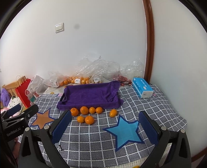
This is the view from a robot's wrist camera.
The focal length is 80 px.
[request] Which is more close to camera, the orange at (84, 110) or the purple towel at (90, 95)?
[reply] The orange.
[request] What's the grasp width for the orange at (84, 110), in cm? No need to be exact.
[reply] Approximately 4 cm.
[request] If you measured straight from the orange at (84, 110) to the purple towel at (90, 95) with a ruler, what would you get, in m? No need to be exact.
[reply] Approximately 0.15 m.
